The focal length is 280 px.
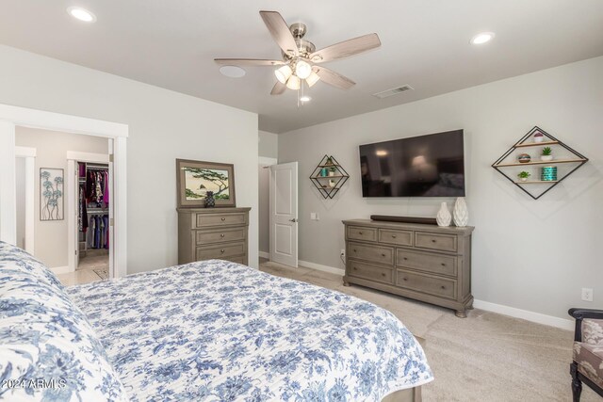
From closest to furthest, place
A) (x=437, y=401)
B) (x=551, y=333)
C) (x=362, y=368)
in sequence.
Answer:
(x=362, y=368)
(x=437, y=401)
(x=551, y=333)

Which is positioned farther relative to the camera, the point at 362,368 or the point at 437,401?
the point at 437,401

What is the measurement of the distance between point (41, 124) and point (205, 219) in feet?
5.74

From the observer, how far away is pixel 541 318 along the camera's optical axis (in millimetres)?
2928

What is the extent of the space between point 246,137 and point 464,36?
295 centimetres

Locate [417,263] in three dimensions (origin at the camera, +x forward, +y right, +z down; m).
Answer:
(3.38, 1.40, 0.75)

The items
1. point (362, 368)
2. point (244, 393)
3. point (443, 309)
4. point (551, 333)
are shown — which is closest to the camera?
point (244, 393)

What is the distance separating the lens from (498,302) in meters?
3.21

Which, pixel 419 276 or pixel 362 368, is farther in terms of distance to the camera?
pixel 419 276

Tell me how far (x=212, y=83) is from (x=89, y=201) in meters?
4.17

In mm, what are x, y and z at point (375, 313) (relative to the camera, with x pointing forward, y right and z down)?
(1377, 362, 549)

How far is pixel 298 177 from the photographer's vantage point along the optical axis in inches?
209

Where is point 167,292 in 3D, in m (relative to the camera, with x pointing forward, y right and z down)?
(1.69, -0.81, 0.55)

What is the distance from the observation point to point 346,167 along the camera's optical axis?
4617 mm

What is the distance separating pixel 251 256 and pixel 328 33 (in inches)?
123

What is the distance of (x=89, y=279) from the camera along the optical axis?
420cm

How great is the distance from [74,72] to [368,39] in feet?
9.54

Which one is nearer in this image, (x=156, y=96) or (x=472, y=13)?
(x=472, y=13)

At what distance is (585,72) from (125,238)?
4974mm

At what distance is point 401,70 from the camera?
2873mm

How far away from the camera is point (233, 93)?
352cm

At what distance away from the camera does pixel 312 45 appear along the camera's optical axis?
7.29 ft

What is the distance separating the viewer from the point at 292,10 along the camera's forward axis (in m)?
1.97
